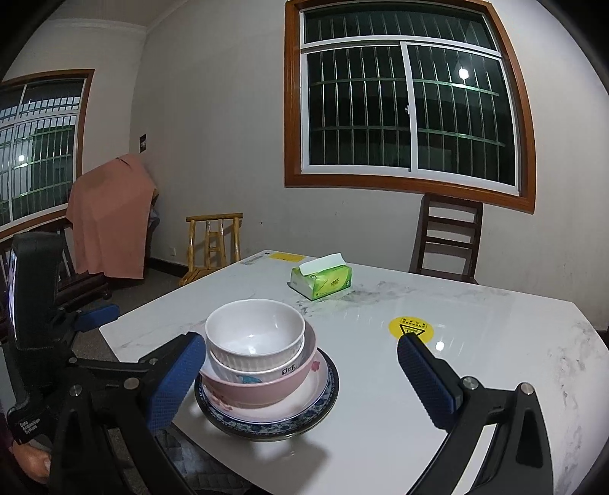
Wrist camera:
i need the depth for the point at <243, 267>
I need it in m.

about 0.779 m

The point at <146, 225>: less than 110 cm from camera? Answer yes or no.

no

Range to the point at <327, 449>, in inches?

about 8.1 in

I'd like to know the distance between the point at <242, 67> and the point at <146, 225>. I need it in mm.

about 1584 mm

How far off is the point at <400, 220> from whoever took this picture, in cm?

about 117.1 cm

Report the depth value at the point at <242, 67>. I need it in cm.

about 122.5 cm

